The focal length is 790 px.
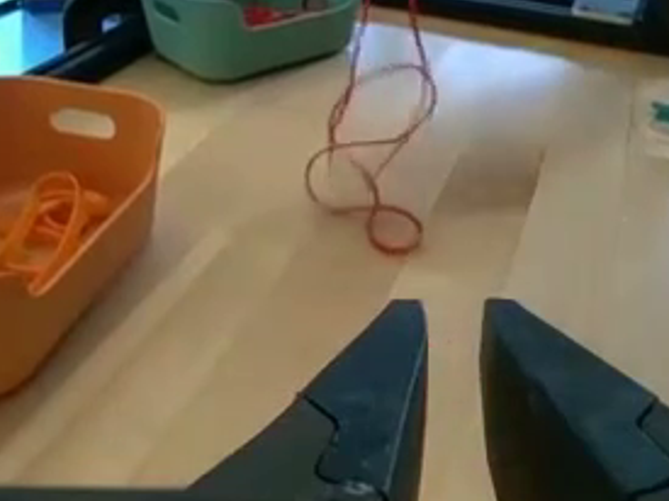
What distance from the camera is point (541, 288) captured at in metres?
0.349

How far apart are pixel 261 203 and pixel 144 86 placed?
0.532 ft

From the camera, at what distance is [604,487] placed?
6.2 centimetres

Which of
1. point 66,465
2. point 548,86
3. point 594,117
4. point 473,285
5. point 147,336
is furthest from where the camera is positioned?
point 548,86

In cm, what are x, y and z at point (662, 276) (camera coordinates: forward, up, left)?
(36.1, -1.2, -15.4)

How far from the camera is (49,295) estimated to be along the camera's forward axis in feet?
0.903

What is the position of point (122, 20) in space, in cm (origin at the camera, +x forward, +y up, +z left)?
(54.8, 16.1, 14.7)

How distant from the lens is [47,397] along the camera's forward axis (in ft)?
0.940

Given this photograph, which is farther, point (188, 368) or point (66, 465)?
point (188, 368)

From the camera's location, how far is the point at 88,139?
36.6cm

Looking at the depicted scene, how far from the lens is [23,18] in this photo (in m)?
2.800

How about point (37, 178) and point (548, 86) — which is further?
point (548, 86)

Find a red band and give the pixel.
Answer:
(375,147)

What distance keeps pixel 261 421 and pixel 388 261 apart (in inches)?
4.32

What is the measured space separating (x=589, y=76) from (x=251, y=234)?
31.2cm

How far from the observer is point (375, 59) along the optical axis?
564 millimetres

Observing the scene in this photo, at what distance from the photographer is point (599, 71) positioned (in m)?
0.567
